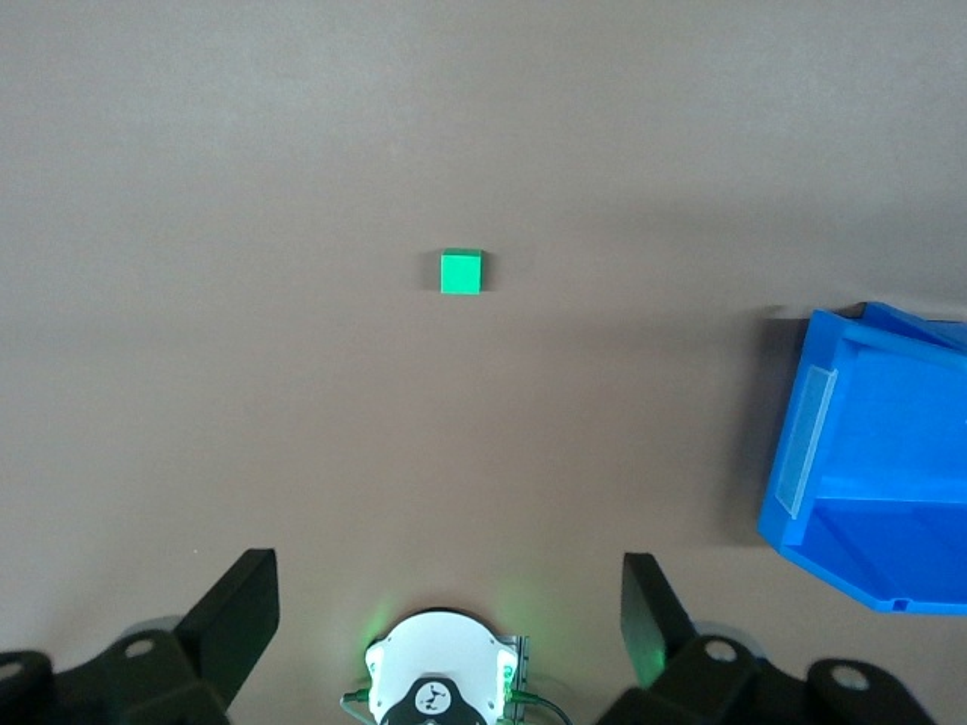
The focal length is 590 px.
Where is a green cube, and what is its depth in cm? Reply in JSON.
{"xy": [461, 265], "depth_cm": 51.3}
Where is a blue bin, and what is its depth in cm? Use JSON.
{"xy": [865, 506], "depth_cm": 61.6}
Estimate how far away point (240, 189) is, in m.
0.524
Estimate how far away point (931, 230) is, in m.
0.524
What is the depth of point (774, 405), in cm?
58.9
